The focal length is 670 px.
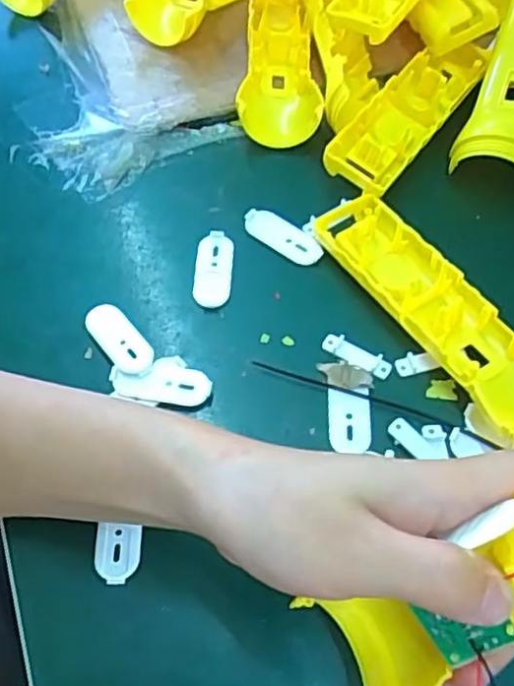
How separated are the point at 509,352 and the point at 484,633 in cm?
15.9

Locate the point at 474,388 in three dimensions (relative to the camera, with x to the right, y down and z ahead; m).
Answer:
(0.101, 0.021, 0.312)

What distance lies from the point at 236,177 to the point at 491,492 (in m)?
0.272

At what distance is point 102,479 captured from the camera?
0.811 ft

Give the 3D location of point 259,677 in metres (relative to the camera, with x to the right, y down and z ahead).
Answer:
(0.001, 0.139, 0.271)

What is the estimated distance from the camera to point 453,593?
18.7cm

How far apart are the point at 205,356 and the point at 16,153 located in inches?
7.67

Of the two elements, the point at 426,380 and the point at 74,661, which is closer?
the point at 74,661

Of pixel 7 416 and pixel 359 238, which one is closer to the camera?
pixel 7 416

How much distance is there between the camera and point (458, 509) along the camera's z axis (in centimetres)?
20.4

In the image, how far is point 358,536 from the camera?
0.195 meters

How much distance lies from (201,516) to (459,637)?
9.2cm

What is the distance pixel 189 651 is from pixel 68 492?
0.088 m

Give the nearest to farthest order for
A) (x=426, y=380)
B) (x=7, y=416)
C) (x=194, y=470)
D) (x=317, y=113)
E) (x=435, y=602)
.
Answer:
(x=435, y=602) → (x=194, y=470) → (x=7, y=416) → (x=426, y=380) → (x=317, y=113)

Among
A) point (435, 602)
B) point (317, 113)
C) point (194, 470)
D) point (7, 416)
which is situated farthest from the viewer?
point (317, 113)

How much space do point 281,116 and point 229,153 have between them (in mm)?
42

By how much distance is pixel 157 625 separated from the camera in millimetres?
281

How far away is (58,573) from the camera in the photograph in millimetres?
289

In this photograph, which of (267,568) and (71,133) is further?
(71,133)

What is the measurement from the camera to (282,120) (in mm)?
436

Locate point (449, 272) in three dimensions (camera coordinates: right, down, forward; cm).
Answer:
(10.1, -3.7, 35.2)

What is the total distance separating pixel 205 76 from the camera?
451mm

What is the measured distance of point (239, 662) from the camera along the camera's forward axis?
10.77 inches
